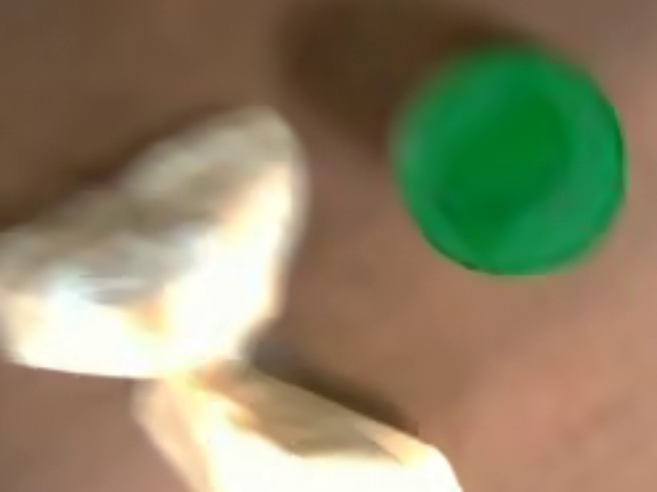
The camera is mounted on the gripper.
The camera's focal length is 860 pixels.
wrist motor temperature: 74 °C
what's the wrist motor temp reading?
74 °C
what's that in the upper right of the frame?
It's a round green thing that looks like a lid or cap, though it's too blurry to be sure.
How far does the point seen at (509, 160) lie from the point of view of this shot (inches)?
9.7 inches.
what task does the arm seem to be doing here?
unclear, maybe approaching objects to pick up
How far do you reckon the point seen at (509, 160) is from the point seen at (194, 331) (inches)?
5.1 inches.
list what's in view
green round object, pale cream-white angular shapes, brown surface
